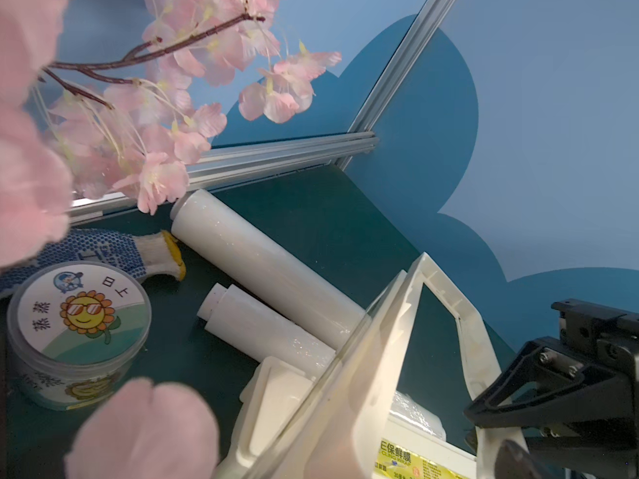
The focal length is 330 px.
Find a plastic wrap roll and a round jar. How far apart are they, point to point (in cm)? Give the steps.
Plastic wrap roll: at (241, 319), depth ≈ 33.0 cm
Round jar: at (78, 309), depth ≈ 22.5 cm
Difference across the image ≈ 8.7 cm
Depth difference = 33.0 - 22.5 = 10.5 cm
Total distance = √(difference across the image² + depth difference²) = √(8.7² + 10.5²) = 13.6 cm
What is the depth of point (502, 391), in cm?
20.7
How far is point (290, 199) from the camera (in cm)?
57.8
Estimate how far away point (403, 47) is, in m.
0.628
